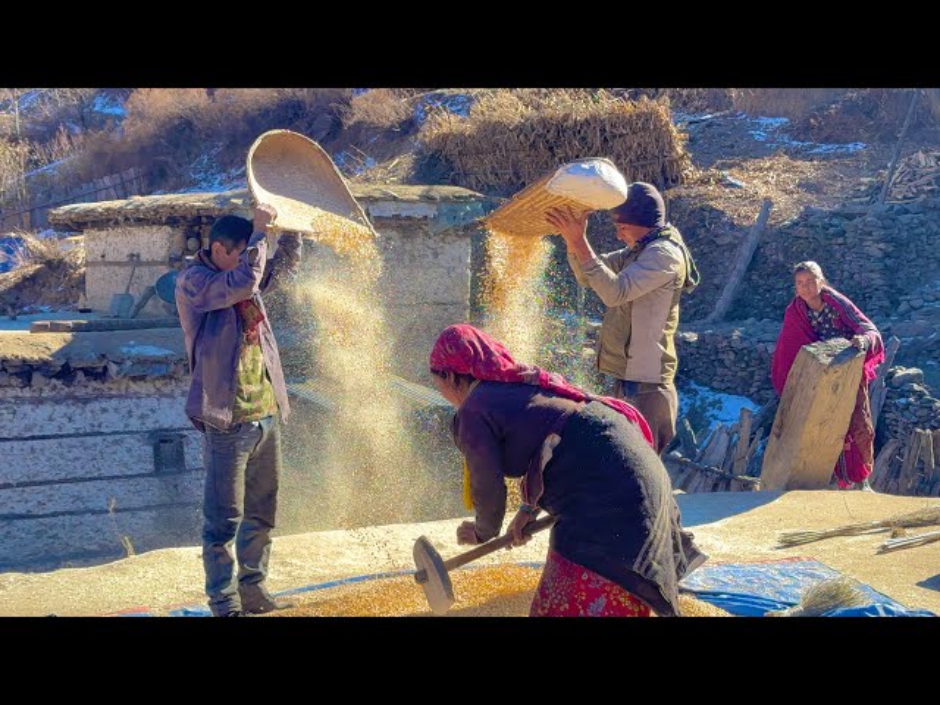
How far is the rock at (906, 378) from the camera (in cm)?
1110.2
